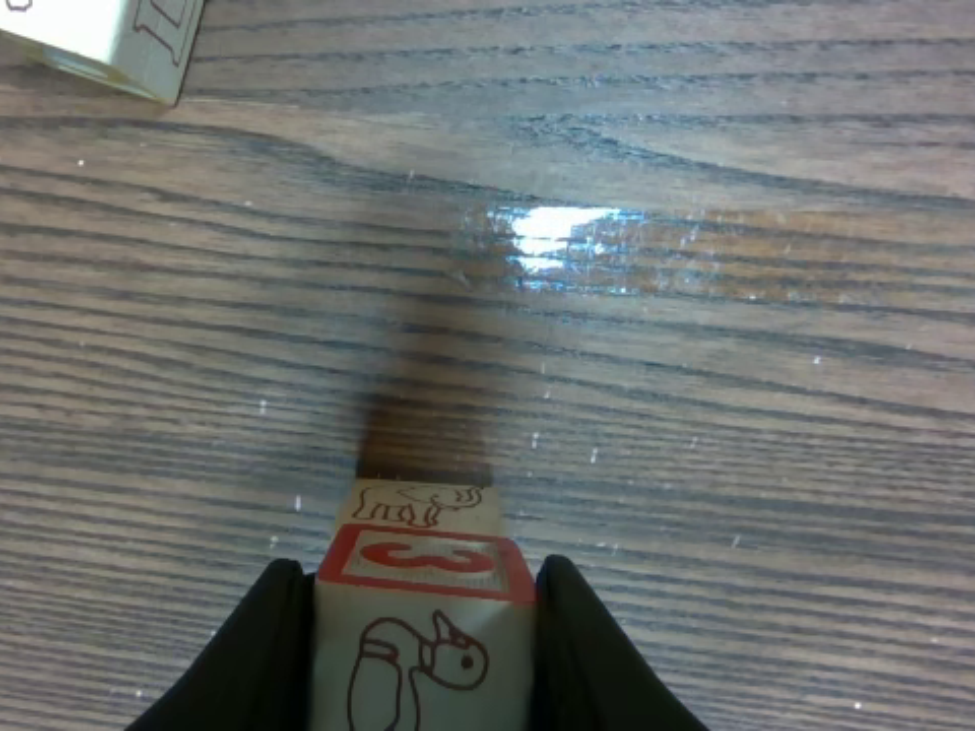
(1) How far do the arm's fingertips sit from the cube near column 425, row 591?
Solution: 15 mm, roughly.
